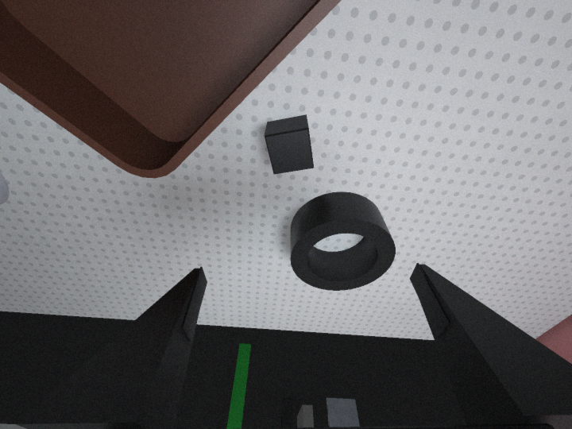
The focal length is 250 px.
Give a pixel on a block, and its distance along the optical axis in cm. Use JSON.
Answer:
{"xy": [289, 144], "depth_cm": 20.8}

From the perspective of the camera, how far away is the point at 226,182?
0.893ft

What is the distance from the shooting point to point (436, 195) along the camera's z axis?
27.9 centimetres

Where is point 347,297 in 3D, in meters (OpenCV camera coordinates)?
(0.097, 0.130, 0.398)

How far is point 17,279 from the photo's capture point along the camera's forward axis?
1.244ft

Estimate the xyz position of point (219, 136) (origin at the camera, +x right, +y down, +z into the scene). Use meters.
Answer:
(-0.063, -0.074, 0.241)

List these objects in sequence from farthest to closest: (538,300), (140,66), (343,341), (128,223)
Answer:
(343,341)
(538,300)
(128,223)
(140,66)

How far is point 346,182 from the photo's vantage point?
0.888ft

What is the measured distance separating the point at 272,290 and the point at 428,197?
9.79 inches

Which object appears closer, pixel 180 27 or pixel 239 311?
pixel 180 27

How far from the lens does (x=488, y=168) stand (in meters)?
0.258

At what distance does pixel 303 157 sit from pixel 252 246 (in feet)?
0.522

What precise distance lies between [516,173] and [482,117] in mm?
83

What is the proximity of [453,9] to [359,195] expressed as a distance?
0.537 ft

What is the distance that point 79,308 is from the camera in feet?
1.399

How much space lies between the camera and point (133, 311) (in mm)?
429

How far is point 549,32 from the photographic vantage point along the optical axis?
0.190m

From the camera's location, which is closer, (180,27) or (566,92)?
(180,27)
